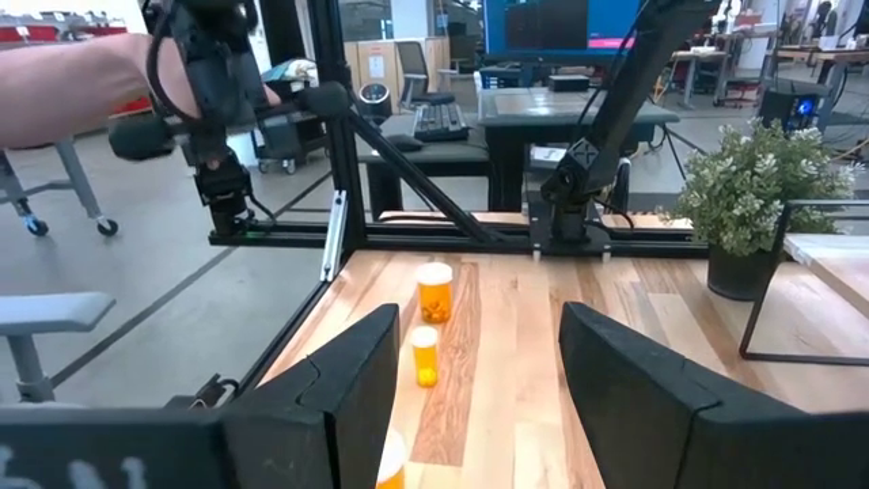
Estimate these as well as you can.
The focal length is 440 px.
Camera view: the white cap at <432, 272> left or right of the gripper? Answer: left
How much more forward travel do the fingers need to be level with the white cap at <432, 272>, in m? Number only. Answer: 0.41
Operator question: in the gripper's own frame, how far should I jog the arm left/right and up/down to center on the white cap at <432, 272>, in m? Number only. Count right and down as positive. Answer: -0.02, 0.17
